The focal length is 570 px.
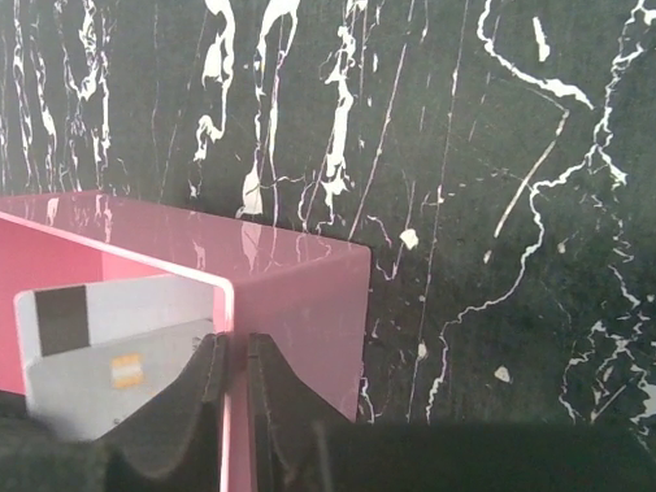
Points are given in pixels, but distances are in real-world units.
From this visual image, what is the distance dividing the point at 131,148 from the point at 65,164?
10.6cm

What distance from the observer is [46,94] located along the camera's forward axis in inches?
15.41

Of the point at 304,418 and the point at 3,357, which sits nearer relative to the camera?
the point at 304,418

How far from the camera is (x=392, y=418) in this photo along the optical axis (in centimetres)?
19.6

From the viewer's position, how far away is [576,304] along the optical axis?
151mm

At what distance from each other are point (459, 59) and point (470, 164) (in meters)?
0.029

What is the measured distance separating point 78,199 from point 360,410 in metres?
0.177

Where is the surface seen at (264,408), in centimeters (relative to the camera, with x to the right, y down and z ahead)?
(-1.0, 2.6, 9.0)

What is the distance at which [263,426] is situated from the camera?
0.272 ft

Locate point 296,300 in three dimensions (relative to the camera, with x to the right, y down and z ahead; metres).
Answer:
(-0.009, 0.016, 0.163)

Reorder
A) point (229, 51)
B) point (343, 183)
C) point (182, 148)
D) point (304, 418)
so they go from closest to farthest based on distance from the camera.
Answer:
1. point (304, 418)
2. point (343, 183)
3. point (229, 51)
4. point (182, 148)

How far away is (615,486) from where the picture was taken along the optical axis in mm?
34

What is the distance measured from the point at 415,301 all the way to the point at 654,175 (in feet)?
0.241

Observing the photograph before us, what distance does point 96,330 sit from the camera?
149mm

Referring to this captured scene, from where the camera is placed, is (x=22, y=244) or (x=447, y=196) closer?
(x=447, y=196)

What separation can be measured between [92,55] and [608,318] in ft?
1.010

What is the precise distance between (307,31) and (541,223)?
0.349 feet

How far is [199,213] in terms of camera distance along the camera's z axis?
245 mm

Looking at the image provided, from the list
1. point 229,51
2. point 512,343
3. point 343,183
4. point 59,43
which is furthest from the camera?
point 59,43

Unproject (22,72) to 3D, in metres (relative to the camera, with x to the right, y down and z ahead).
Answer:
(-0.242, -0.139, 0.422)

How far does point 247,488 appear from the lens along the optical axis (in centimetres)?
15.9

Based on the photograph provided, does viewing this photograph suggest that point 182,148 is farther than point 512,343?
Yes

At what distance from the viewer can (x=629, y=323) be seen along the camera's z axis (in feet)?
0.469
